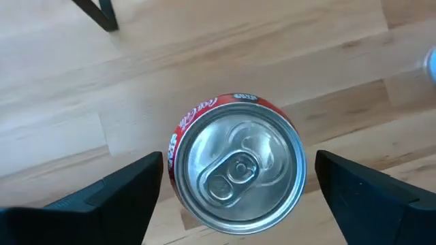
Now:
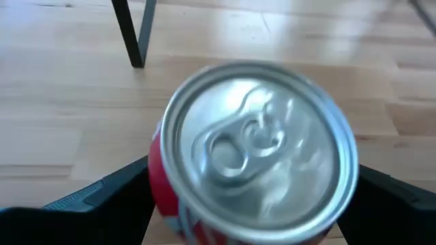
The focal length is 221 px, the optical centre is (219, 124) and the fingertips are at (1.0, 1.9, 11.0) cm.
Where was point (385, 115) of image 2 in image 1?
[377, 9]
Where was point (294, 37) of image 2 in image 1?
out of view
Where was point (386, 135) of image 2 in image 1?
[375, 34]
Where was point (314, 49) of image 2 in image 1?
out of view
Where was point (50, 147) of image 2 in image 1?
[81, 136]
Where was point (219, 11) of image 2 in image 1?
out of view
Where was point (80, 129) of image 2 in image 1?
[94, 114]
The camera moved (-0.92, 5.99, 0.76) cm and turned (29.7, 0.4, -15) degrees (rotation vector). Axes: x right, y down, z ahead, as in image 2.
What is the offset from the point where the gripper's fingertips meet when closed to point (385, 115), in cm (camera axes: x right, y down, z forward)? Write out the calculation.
Same point in image 1: (377, 9)
Lens distortion: small
With the camera's turn undone = (377, 9) rotated by (-29.7, -0.4, 15) degrees = (371, 171)
Disparity in y = 171 − 115 = 56 px
Pixels from centre = 171 − 124 = 47 px
Depth = (focal length × move down − pixels from centre × move ahead) / disparity = (221 × 5.99 − 47 × 0.76) / 56 = (1323.79 − 35.72) / 56 = 1288.07 / 56 = 23.0 cm
Right of the camera ≈ 17.5 cm
Down from the camera ≈ -0.9 cm
From the fingertips = (right, down, depth) − fingertips = (17.5, -0.9, 23.0) − (1.0, 1.9, 11.0) = (16.5, -2.8, 12.0) cm
If I closed now, would that point be between the fingertips? no
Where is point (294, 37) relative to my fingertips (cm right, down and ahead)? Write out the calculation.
Same point in image 1: out of view, so can't triangulate
Depth ≈ 27.6 cm
Right of the camera = (x − centre x) × depth / focal length = (294 − 219) × 27.6 / 221 = 9.4 cm
Down from the camera = (y − centre y) × depth / focal length = (37 − 124) × 27.6 / 221 = -10.9 cm
From the fingertips = (right, down, depth) − fingertips = (9.4, -10.9, 27.6) − (1.0, 1.9, 11.0) = (8.4, -12.8, 16.6) cm
If I closed now, would that point be between the fingertips? no
